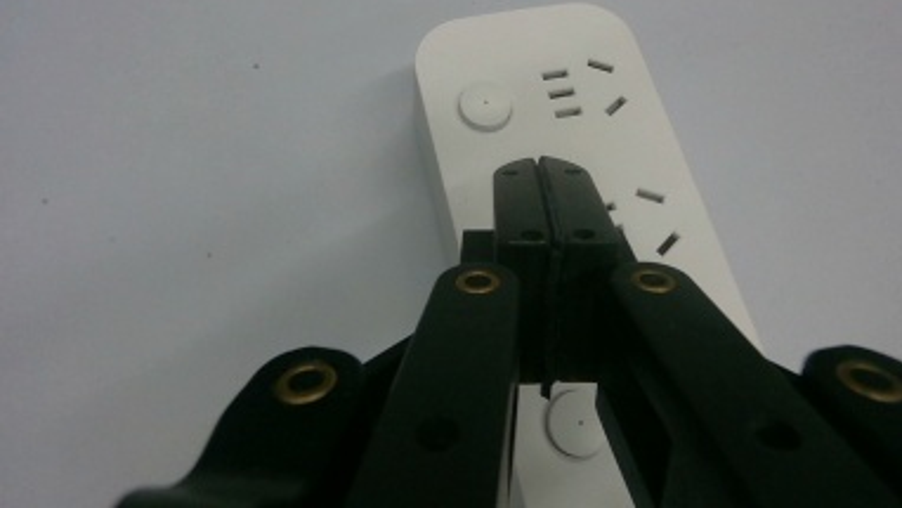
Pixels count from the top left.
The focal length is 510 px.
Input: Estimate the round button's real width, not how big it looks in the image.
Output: Around 1.4cm, I'd say.
